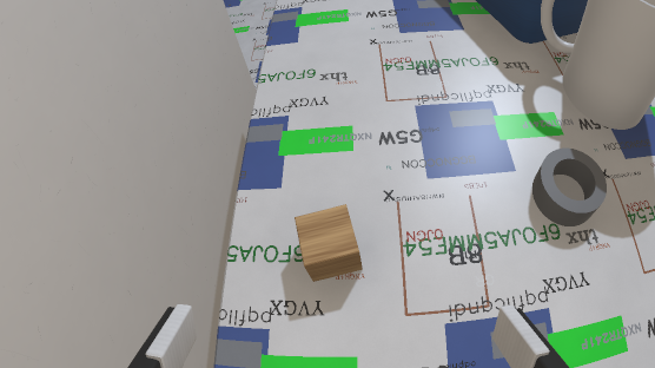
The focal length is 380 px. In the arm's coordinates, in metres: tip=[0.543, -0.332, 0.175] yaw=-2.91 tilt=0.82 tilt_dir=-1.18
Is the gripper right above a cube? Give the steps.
Cube: at (328, 243)
Spot straight below the gripper: (362, 355)
Error right in the image ~ -0.016 m
Error up in the image ~ 0.057 m
Image right, in the arm's axes = (cos(yaw), sin(yaw)) = (cos(-2.91), sin(-2.91)) = (-0.973, -0.230)
Image up, in the arm's axes = (-sin(yaw), cos(yaw)) = (0.230, -0.973)
Move = error right * image right + error up * image up = -0.016 * (-0.973, -0.230) + 0.057 * (0.230, -0.973) = (0.029, -0.052) m
New position = tip + move = (0.543, -0.332) + (0.029, -0.052) = (0.572, -0.384) m
Length of the move = sqrt(0.029**2 + (-0.052)**2) = 0.060 m
Lined up (within 0.02 m)? 0.060 >= 0.02, so no
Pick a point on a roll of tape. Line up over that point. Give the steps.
Roll of tape: at (577, 171)
Spot straight below the gripper: (362, 355)
Error right in the image ~ 0.153 m
Error up in the image ~ 0.102 m
Image right, in the arm's axes = (cos(yaw), sin(yaw)) = (cos(-2.91), sin(-2.91)) = (-0.973, -0.230)
Image up, in the arm's axes = (-sin(yaw), cos(yaw)) = (0.230, -0.973)
Move = error right * image right + error up * image up = 0.153 * (-0.973, -0.230) + 0.102 * (0.230, -0.973) = (-0.125, -0.134) m
New position = tip + move = (0.543, -0.332) + (-0.125, -0.134) = (0.418, -0.466) m
Length of the move = sqrt((-0.125)**2 + (-0.134)**2) = 0.183 m
Lined up to begin with (within 0.02 m)? 0.183 >= 0.02, so no
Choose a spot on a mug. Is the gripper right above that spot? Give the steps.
Mug: at (621, 38)
Spot straight below the gripper: (362, 355)
Error right in the image ~ 0.190 m
Error up in the image ~ 0.158 m
Image right, in the arm's axes = (cos(yaw), sin(yaw)) = (cos(-2.91), sin(-2.91)) = (-0.973, -0.230)
Image up, in the arm's axes = (-sin(yaw), cos(yaw)) = (0.230, -0.973)
Move = error right * image right + error up * image up = 0.190 * (-0.973, -0.230) + 0.158 * (0.230, -0.973) = (-0.149, -0.197) m
New position = tip + move = (0.543, -0.332) + (-0.149, -0.197) = (0.394, -0.529) m
Length of the move = sqrt((-0.149)**2 + (-0.197)**2) = 0.247 m
Lined up (within 0.02 m)? 0.247 >= 0.02, so no
